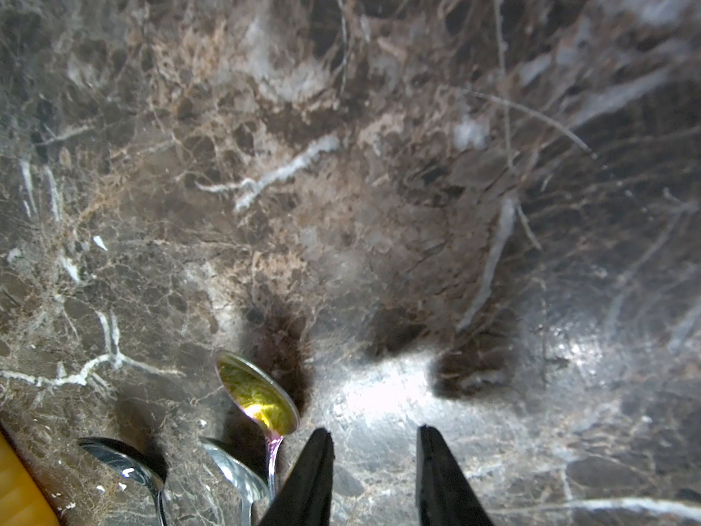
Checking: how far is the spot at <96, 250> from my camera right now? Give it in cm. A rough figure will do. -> 15 cm
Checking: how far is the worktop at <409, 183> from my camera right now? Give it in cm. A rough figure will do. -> 9 cm
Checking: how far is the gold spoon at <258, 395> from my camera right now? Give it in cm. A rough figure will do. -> 13 cm
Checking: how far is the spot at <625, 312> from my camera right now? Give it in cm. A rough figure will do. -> 8 cm
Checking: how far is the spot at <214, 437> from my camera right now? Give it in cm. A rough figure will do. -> 16 cm
